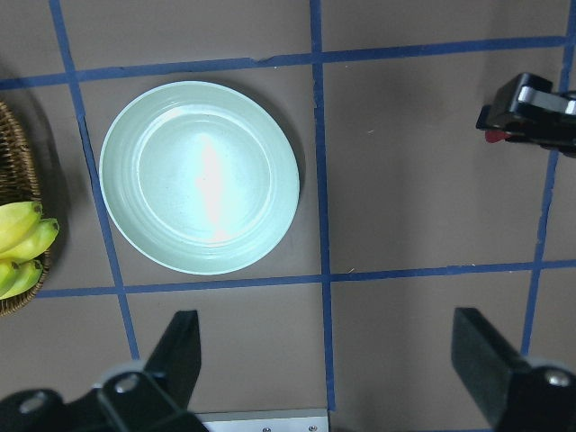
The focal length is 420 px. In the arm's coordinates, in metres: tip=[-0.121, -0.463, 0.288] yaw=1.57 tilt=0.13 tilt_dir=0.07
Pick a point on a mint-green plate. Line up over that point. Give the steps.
Mint-green plate: at (199, 170)
Where the gripper would land: (309, 160)
Error right in the picture ≈ -0.113 m
Error up in the picture ≈ -0.008 m
Picture right, in the arm's axes = (cos(yaw), sin(yaw)) = (cos(1.57), sin(1.57)) = (0.001, 1.000)
Picture up, in the arm's axes = (-sin(yaw), cos(yaw)) = (-1.000, 0.001)
Move = error right × picture right + error up × picture up = -0.113 × (0.001, 1.000) + (-0.008) × (-1.000, 0.001) = (0.008, -0.113) m
Target = tip + move = (-0.121, -0.463) + (0.008, -0.113) = (-0.113, -0.576) m
Length of the move = √(0.008² + (-0.113)²) = 0.113 m
Lined up before the move (within 0.02 m)? 0.113 ≥ 0.02, so no
